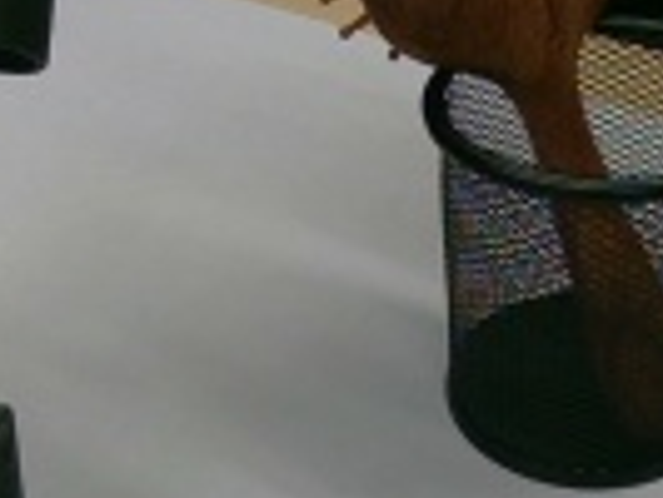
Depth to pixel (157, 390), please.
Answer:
Its depth is about 339 mm.
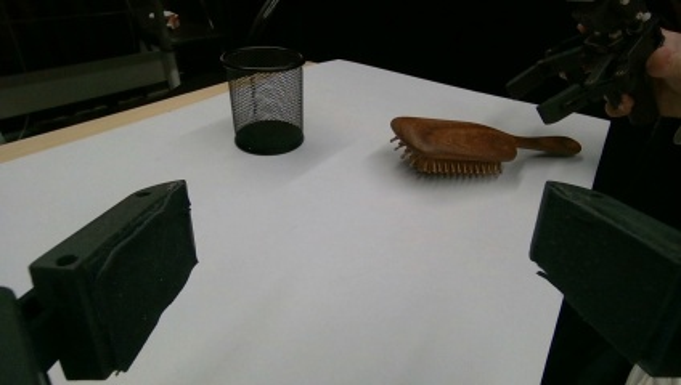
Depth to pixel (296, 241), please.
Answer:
Its depth is about 283 mm.
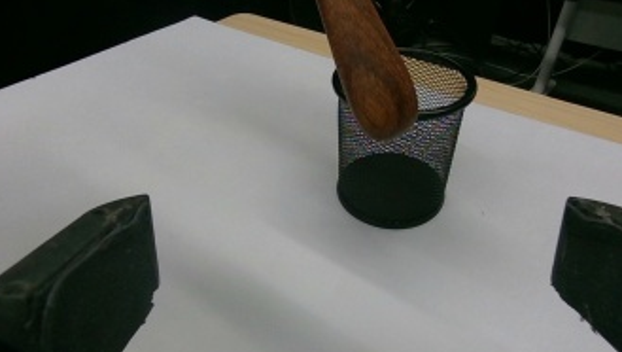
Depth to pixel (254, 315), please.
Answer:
Its depth is about 246 mm.
